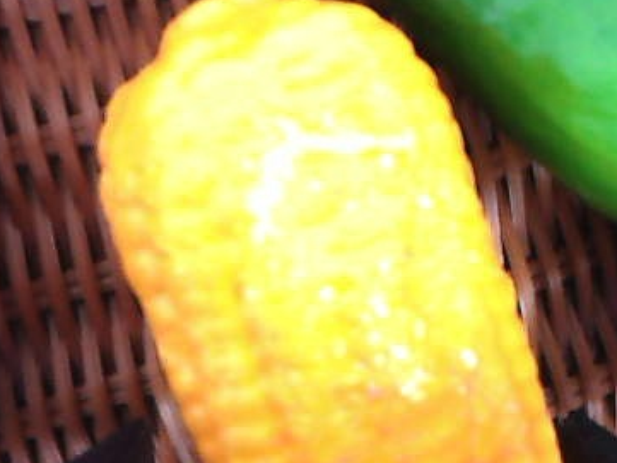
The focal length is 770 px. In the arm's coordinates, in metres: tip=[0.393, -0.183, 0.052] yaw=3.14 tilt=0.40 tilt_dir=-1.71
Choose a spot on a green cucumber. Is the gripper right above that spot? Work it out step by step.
Green cucumber: at (554, 28)
Where the gripper would land: (366, 436)
Error right in the picture ≈ 0.026 m
Error up in the picture ≈ 0.059 m
Picture right, in the arm's axes = (cos(yaw), sin(yaw)) = (cos(3.14), sin(3.14)) = (-1.000, 0.002)
Picture up, in the arm's axes = (-sin(yaw), cos(yaw)) = (-0.002, -1.000)
Move = error right · picture right + error up · picture up = 0.026 · (-1.000, 0.002) + 0.059 · (-0.002, -1.000) = (-0.026, -0.059) m
Goal = tip + move = (0.393, -0.183) + (-0.026, -0.059) = (0.367, -0.242) m
Distance to move = √((-0.026)² + (-0.059)²) = 0.064 m
Lined up (within 0.02 m)? 0.064 ≥ 0.02, so no
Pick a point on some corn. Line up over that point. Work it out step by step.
Corn: at (330, 334)
Where the gripper would land: (366, 436)
Error right in the picture ≈ -0.006 m
Error up in the picture ≈ 0.018 m
Picture right, in the arm's axes = (cos(yaw), sin(yaw)) = (cos(3.14), sin(3.14)) = (-1.000, 0.002)
Picture up, in the arm's axes = (-sin(yaw), cos(yaw)) = (-0.002, -1.000)
Move = error right · picture right + error up · picture up = -0.006 · (-1.000, 0.002) + 0.018 · (-0.002, -1.000) = (0.006, -0.018) m
Goal = tip + move = (0.393, -0.183) + (0.006, -0.018) = (0.399, -0.201) m
Distance to move = √(0.006² + (-0.018)²) = 0.019 m
Lined up before the move (within 0.02 m)? 0.019 < 0.02, so yes
